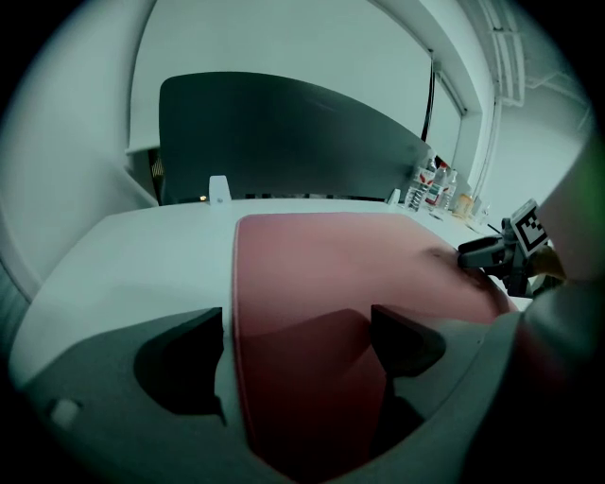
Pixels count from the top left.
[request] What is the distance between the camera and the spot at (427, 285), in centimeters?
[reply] 14.3
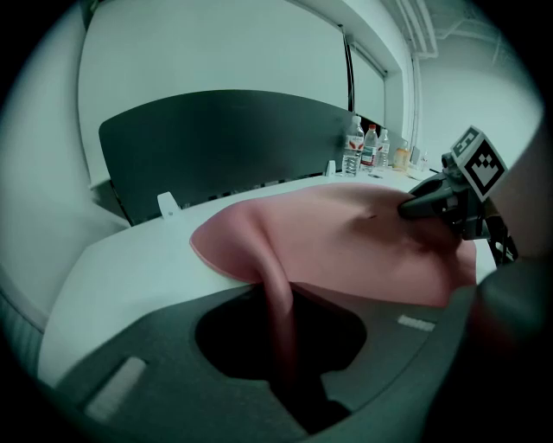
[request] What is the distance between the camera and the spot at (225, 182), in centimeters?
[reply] 30.9
